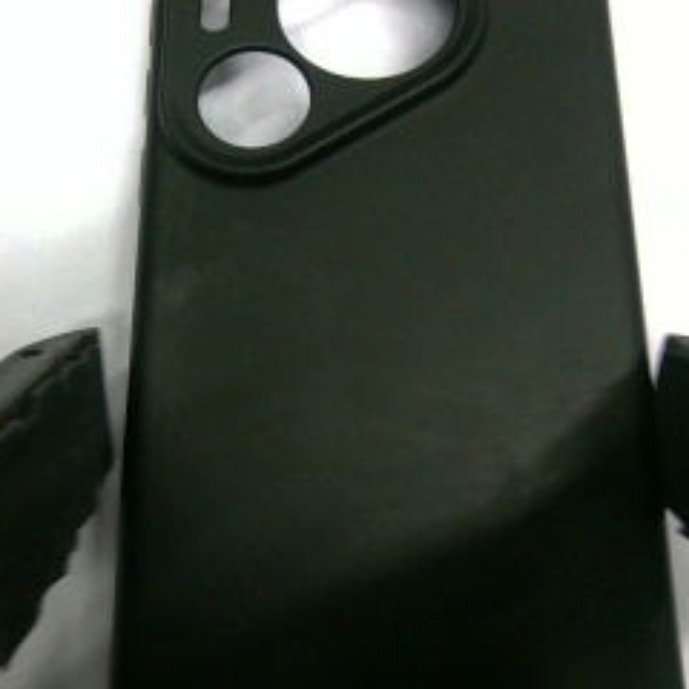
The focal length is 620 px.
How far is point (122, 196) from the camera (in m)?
0.104
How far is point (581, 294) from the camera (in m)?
0.089
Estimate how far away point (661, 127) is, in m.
0.107
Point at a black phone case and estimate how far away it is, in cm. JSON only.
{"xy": [391, 529], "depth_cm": 8.2}
